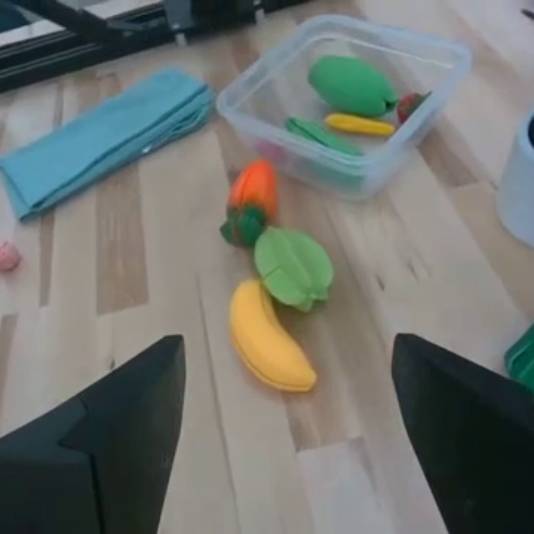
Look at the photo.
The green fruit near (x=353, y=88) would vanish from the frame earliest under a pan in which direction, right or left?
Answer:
left
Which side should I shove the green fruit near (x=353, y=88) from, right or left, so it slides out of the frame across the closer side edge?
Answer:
left
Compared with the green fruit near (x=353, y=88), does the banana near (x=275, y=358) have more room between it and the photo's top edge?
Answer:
yes
